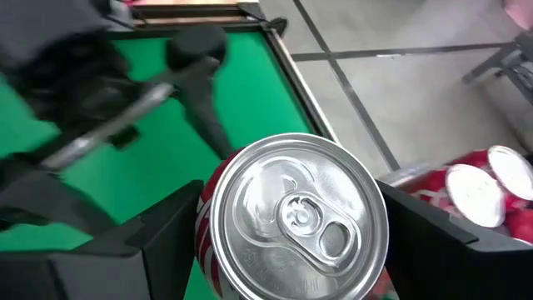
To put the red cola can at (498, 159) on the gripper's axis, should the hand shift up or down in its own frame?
It's down.
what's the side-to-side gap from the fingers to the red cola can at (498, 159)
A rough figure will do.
Roughly 21cm to the right.
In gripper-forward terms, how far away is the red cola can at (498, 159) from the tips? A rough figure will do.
About 14cm along the axis.
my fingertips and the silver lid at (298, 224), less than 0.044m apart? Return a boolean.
True
